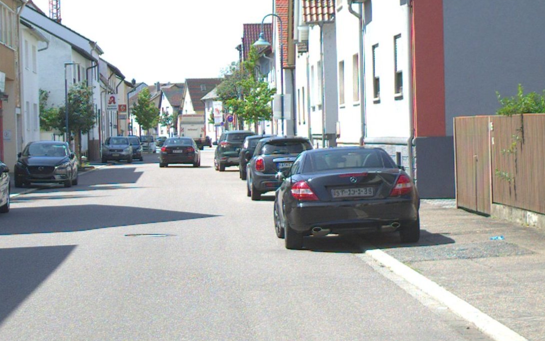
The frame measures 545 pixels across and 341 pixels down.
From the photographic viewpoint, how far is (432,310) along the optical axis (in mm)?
14954

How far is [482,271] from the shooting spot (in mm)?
18112

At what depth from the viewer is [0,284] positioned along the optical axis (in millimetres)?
17975

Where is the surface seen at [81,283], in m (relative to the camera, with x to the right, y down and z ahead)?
(-1.98, 1.16, 17.75)

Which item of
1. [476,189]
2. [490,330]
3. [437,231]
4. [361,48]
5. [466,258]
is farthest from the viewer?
[361,48]

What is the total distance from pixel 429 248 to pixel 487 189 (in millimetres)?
8241

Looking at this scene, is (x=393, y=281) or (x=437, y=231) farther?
(x=437, y=231)

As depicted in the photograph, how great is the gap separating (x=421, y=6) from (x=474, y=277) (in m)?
18.9

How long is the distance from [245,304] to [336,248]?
24.1 ft

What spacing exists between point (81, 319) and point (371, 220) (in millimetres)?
8394

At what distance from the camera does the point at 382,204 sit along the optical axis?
22.0 metres

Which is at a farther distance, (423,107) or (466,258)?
(423,107)

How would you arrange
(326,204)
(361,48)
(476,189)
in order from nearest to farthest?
(326,204) → (476,189) → (361,48)

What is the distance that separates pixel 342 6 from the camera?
184ft

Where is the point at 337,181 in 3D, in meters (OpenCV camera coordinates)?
(0.83, 0.14, 22.05)

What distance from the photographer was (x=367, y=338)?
12.9 meters

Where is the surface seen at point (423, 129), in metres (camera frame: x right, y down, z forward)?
(3.21, -0.88, 36.79)

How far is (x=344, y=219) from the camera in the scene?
2209 cm

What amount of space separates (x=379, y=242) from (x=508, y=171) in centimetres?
475

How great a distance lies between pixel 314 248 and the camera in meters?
22.6

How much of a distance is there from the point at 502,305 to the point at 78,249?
914 cm

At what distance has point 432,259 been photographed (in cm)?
1986

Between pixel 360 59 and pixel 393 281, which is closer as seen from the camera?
pixel 393 281
